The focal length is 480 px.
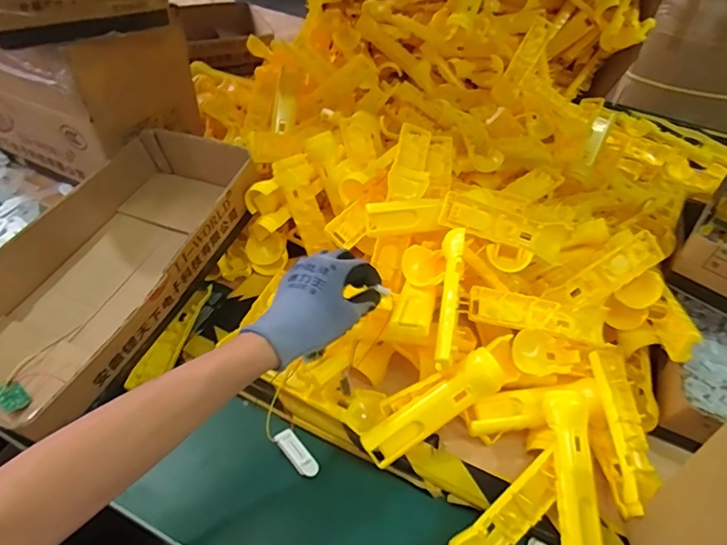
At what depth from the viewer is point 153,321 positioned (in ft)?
1.791

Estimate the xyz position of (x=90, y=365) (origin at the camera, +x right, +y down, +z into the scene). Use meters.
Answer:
(-0.272, 0.093, 0.475)

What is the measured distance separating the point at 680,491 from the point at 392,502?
0.841ft

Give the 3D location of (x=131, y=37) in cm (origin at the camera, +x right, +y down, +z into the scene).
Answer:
(-30.5, -31.0, 62.9)

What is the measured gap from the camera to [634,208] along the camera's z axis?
0.775 meters

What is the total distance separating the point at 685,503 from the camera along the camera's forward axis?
0.390m

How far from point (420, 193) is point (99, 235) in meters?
0.465

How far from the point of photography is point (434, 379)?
50.8 centimetres

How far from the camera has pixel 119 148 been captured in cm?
69.8

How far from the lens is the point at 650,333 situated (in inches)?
22.39

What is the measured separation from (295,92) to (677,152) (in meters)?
0.737

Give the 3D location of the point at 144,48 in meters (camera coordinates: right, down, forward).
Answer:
(-0.297, -0.304, 0.648)

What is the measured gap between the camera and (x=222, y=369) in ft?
1.302

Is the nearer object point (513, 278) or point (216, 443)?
point (216, 443)

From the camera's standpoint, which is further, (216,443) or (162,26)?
(162,26)

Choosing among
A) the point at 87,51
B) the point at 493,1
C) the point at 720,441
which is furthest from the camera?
the point at 493,1

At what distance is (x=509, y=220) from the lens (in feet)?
1.900

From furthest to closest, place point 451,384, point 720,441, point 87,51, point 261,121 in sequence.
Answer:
point 261,121 → point 87,51 → point 451,384 → point 720,441

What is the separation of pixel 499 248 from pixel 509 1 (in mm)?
659

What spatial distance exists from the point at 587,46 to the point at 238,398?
37.32 inches

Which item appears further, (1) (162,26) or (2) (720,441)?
(1) (162,26)

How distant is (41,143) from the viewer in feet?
2.470

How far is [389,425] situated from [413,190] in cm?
28.7
